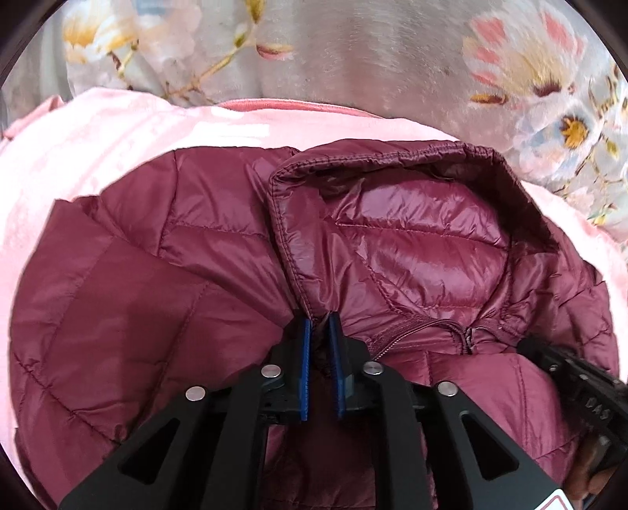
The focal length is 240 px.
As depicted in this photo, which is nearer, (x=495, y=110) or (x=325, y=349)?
(x=325, y=349)

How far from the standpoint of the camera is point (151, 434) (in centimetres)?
4.4

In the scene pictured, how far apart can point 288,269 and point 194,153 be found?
105 millimetres

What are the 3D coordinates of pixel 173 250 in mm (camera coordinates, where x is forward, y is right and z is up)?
(108, -71, 7)

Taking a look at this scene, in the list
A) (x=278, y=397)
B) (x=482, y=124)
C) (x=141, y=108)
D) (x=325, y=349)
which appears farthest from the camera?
(x=482, y=124)

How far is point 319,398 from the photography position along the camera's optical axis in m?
0.09

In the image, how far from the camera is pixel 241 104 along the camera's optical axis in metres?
0.25

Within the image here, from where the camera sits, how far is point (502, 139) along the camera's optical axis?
0.775 ft

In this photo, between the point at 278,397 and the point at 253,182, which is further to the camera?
the point at 253,182

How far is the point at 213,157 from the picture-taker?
0.14 m

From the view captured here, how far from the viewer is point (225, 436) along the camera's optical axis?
47 mm

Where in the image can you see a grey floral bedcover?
[373, 51]

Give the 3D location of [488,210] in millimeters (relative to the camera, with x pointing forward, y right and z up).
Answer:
(170, 150, 46)

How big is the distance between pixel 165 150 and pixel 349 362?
21.8cm

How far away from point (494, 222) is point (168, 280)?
9.33 inches

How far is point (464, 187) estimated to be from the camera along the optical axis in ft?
0.57

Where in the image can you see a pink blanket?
[98,137]

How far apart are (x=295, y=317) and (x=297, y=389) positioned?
43 mm

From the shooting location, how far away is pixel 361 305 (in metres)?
0.12
